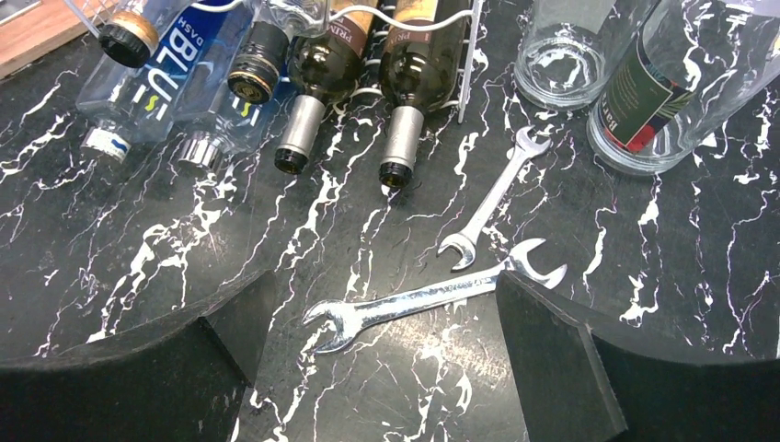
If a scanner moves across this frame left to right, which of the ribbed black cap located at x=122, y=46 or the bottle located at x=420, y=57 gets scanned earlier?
the ribbed black cap

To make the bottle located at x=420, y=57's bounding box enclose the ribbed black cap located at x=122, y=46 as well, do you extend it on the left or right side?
left

